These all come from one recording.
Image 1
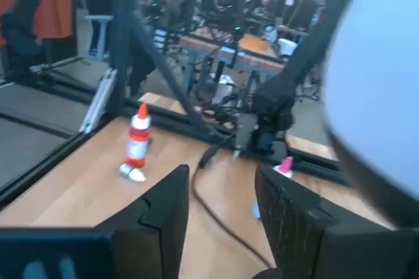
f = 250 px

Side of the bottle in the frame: left.
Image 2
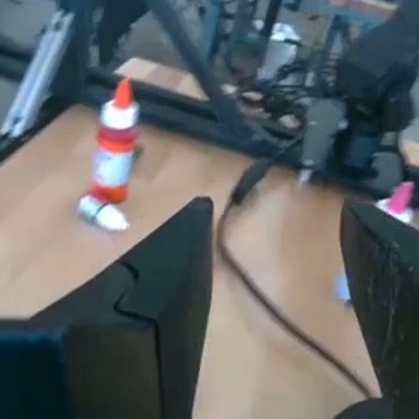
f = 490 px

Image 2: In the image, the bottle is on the left.
